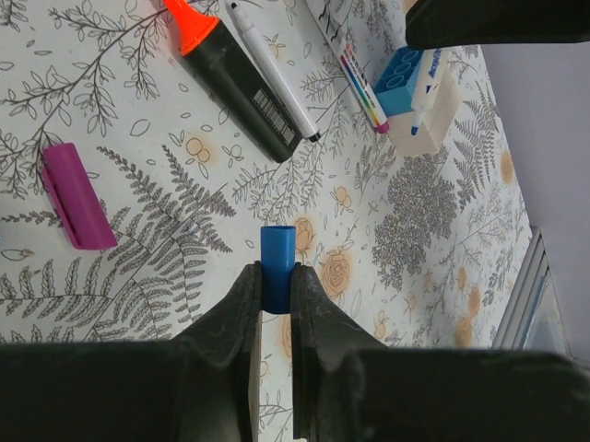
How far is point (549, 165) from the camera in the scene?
49.3 cm

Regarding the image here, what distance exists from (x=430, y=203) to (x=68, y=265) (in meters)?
0.284

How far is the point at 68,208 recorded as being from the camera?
0.473ft

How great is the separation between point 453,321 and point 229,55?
31.1cm

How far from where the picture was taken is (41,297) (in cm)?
14.3

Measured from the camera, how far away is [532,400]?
31 mm

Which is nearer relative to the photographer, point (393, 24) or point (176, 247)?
point (176, 247)

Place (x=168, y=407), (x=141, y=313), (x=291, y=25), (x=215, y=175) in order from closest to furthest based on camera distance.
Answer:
(x=168, y=407) < (x=141, y=313) < (x=215, y=175) < (x=291, y=25)

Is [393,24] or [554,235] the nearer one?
[393,24]

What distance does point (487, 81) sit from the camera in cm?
44.0

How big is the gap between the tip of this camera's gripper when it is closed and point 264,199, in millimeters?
77

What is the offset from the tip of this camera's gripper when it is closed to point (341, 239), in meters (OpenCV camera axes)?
(0.035, -0.008, 0.113)

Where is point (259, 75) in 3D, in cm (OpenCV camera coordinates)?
(-1.8, -7.3, 19.9)

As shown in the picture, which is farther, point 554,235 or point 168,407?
point 554,235

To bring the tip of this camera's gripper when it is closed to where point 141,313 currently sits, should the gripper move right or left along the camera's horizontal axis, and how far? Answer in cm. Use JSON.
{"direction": "left", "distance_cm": 6.1}

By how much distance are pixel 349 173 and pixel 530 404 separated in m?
0.244

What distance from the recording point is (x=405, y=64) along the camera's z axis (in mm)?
290

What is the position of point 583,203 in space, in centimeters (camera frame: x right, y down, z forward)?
(36.3, -2.3, 50.2)

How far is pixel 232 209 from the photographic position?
20.3 centimetres

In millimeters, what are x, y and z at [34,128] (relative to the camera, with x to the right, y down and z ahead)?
(-96, -34, 143)

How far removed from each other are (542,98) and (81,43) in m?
0.473

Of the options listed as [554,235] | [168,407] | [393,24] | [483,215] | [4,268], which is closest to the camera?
[168,407]

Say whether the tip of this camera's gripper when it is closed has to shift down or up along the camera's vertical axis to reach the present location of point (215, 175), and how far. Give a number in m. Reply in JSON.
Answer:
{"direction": "up", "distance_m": 0.043}

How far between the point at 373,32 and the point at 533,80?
0.836 ft

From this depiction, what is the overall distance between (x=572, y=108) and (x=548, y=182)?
10.3cm

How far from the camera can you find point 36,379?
1.23 inches

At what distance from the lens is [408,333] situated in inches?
12.49
